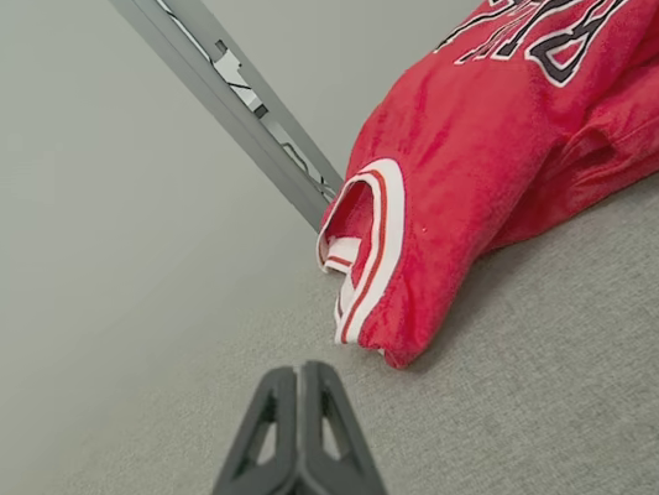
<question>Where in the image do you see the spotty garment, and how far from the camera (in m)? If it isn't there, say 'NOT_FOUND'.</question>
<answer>NOT_FOUND</answer>
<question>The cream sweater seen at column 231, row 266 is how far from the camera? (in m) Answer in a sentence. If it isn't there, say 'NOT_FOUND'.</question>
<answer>NOT_FOUND</answer>
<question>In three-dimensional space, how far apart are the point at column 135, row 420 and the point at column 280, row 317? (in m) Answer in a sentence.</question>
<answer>It's about 0.149 m.</answer>
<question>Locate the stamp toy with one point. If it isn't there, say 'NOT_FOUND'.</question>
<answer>NOT_FOUND</answer>
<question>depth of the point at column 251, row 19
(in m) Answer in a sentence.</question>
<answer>I'd estimate 0.672 m.</answer>
